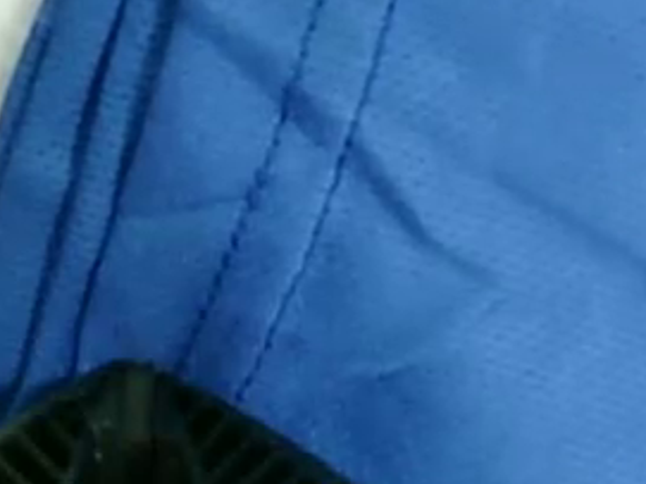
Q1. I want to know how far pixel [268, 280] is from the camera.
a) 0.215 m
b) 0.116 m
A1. b)

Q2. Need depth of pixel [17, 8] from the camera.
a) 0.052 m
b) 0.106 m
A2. b)

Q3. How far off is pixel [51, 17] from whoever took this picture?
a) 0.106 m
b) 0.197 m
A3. a)

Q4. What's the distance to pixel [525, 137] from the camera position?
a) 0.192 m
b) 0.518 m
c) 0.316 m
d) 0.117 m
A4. d)

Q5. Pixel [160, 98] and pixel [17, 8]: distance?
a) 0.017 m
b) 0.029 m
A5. a)

